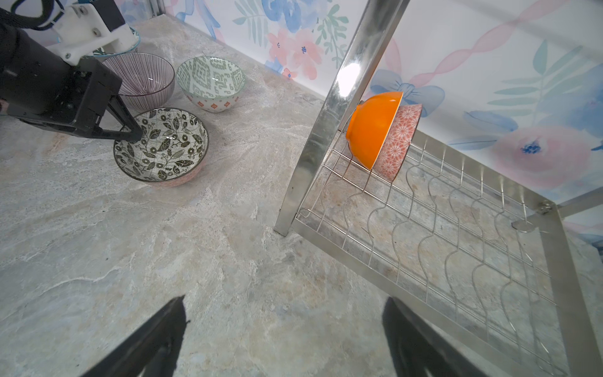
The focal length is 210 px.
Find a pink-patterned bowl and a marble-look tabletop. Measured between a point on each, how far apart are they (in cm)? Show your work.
Pink-patterned bowl: at (399, 140), depth ~ 28.9 cm
Marble-look tabletop: at (195, 244), depth ~ 28.2 cm
Offset across the image ~ 30.6 cm
Depth offset = 28.9 - 28.2 = 0.7 cm
Total distance = sqrt(offset across the image**2 + depth offset**2) = sqrt(30.6**2 + 0.7**2) = 30.6 cm
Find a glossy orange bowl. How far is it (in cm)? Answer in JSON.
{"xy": [371, 131], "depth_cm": 30.1}
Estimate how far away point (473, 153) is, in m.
0.460
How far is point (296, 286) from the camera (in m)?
0.278
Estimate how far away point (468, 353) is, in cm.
27.6
